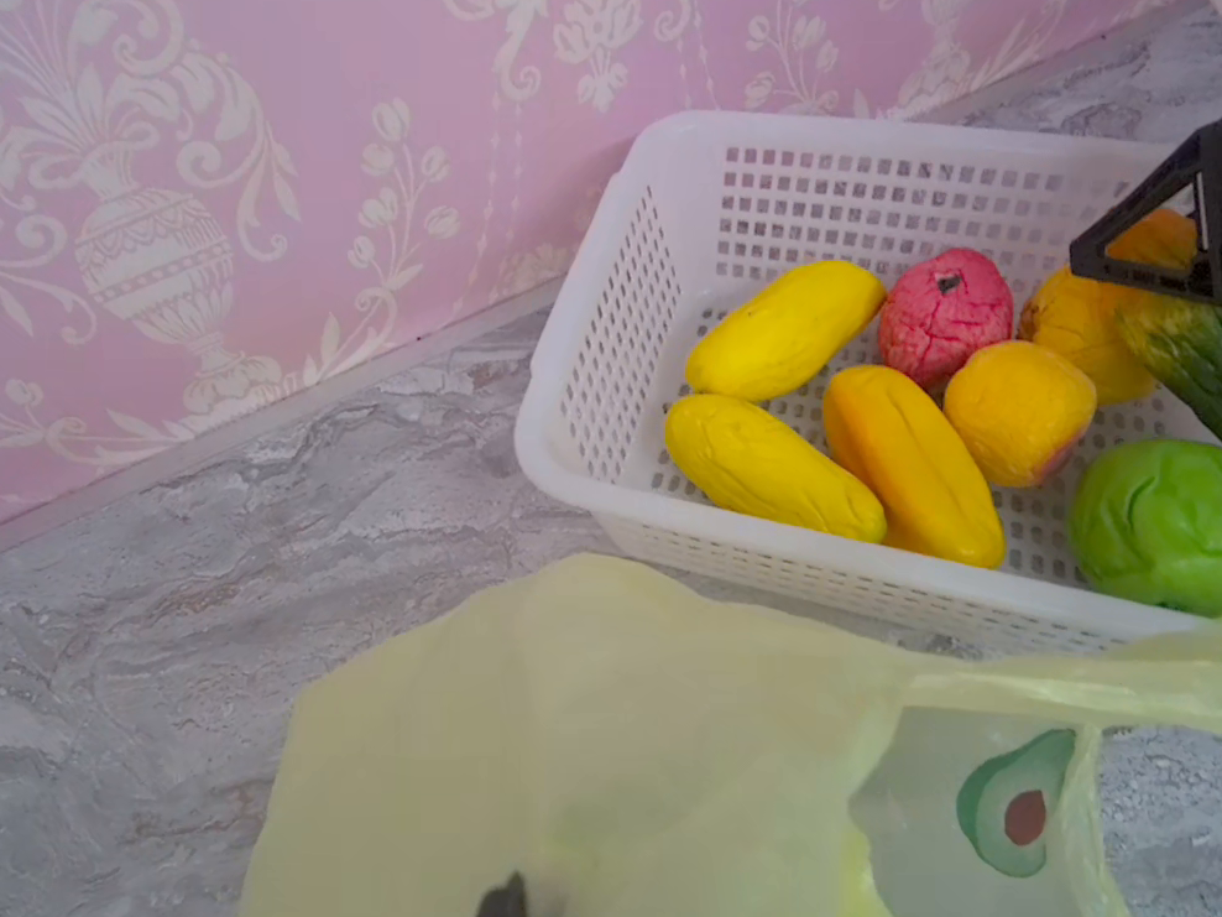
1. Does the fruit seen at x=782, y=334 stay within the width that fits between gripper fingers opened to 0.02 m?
Nope
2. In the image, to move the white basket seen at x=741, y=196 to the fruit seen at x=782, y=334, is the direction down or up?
Down
